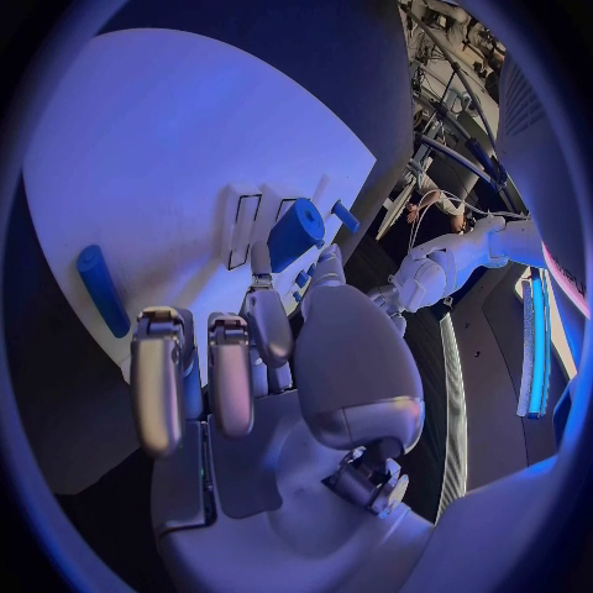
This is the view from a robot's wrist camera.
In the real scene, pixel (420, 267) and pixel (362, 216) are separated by 0.214 meters, point to point.
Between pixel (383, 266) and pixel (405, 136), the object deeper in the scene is pixel (383, 266).
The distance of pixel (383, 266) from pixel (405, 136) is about 2.011 meters.
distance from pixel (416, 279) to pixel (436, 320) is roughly 2.758 meters
